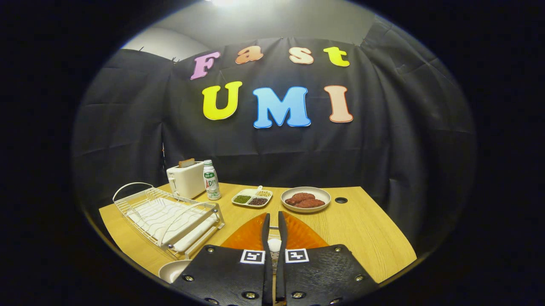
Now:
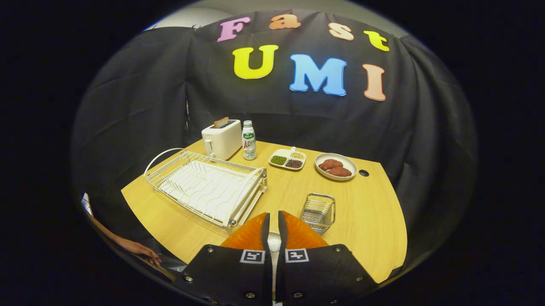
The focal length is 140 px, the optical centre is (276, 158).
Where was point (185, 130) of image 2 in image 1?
[161, 173]
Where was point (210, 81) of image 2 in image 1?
[182, 123]
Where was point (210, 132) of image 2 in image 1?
[173, 170]
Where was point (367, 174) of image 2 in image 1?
[345, 200]
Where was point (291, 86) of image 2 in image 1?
[255, 124]
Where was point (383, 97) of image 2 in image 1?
[350, 118]
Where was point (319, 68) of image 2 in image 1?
[281, 100]
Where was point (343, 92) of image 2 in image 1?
[308, 122]
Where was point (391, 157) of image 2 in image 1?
[374, 178]
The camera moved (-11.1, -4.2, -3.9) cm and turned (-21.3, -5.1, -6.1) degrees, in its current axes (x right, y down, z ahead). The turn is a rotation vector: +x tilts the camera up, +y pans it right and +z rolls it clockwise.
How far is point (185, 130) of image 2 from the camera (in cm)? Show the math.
In image 1: (161, 173)
Lens distortion: too large to triangulate
Depth ≈ 92.5 cm
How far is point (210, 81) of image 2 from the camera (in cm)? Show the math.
In image 1: (182, 123)
Lens distortion: too large to triangulate
Depth ≈ 75.7 cm
